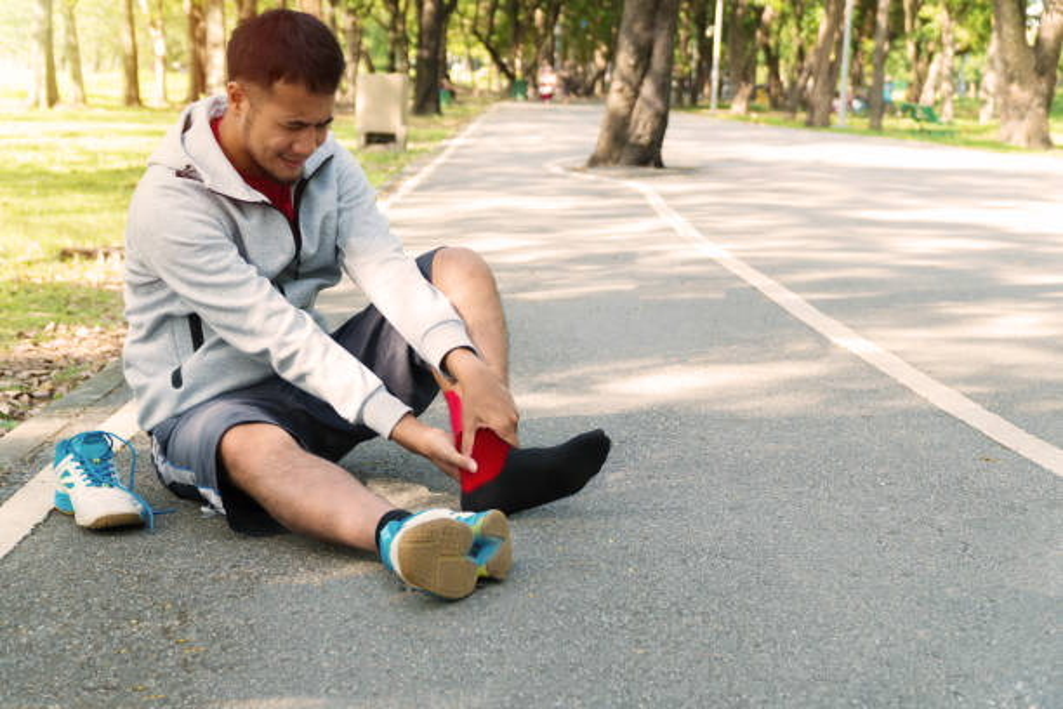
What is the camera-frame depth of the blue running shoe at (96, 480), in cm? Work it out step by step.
Edges: (54, 507), (150, 507)
Actual size across the line of sight ≈ 28.1 cm
Apparent size = 150 − 54 = 96 px
Focal length ≈ 1320 px
Depth = focal length × actual size / apparent size = 1320 × 28.1 / 96 = 386.4 cm
